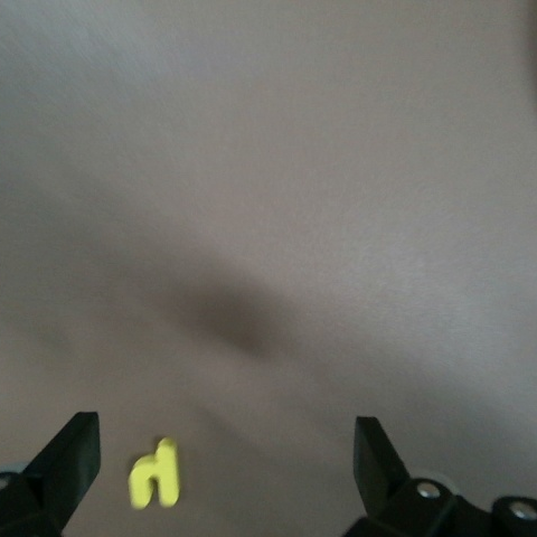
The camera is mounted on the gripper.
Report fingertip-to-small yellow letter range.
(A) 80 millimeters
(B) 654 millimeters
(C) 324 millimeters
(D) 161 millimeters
A
